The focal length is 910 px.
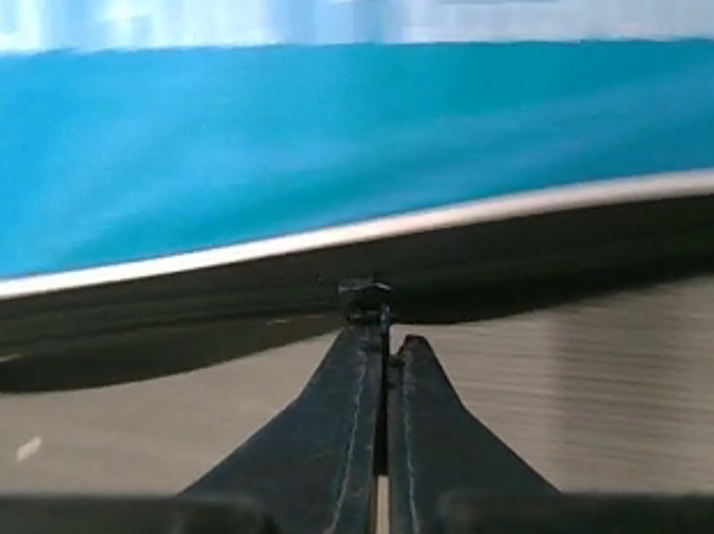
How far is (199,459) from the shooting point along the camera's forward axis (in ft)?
0.91

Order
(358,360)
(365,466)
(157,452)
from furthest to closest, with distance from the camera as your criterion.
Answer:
(157,452), (358,360), (365,466)

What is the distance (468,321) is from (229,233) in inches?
3.52

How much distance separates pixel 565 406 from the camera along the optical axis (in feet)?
0.74

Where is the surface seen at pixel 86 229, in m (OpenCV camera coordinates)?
(-0.050, -0.007, 0.168)

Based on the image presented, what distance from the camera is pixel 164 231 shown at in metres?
0.17

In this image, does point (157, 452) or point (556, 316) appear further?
point (157, 452)

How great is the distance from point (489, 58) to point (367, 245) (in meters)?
0.04

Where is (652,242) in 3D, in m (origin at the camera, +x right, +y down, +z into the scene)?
(0.064, -0.005, 0.191)

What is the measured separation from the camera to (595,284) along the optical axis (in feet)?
0.72

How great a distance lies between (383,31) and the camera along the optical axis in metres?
0.16

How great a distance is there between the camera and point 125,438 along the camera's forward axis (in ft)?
0.94

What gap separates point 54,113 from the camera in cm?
16.8

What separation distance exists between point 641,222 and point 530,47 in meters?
0.04

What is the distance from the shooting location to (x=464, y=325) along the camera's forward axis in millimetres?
236

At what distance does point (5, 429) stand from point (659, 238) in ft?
0.75

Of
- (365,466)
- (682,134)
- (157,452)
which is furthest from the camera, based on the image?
(157,452)

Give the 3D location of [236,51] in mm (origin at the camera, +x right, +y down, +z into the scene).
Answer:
(-22, -39, 164)

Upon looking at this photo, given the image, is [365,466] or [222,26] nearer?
[365,466]

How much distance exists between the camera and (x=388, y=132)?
0.16m

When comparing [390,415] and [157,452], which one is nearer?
[390,415]

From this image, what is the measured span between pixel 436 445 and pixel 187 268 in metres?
0.09

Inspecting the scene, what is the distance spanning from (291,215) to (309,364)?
10.0 centimetres
